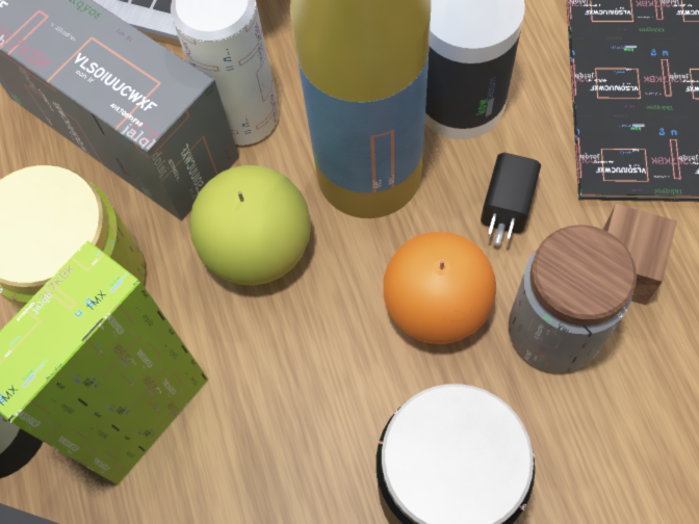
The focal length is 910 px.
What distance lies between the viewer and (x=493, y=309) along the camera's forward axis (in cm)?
61.5

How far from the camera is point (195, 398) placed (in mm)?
600

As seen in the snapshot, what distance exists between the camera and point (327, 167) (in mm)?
600

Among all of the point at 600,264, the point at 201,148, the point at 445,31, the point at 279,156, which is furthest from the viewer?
the point at 279,156

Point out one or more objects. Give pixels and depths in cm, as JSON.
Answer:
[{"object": "can", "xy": [231, 60], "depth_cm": 57.5}, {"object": "jar", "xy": [455, 460], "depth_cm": 47.8}]

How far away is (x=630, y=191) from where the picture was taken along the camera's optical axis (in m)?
0.634

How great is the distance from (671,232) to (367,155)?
201 mm

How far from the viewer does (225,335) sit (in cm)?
61.7

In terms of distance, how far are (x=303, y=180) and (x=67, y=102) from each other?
0.171 m

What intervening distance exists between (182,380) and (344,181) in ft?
0.543

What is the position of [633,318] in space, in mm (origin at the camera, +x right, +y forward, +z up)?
(189, 608, -38)

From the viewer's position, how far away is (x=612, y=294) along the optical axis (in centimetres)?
50.5

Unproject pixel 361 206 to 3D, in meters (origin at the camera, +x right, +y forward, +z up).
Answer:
(0.008, 0.629, 0.038)

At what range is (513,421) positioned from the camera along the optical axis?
485mm

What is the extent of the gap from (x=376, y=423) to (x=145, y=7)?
37.3 cm

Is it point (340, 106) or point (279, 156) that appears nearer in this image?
point (340, 106)

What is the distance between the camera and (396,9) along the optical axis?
46.0 cm

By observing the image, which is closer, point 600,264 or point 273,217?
point 600,264
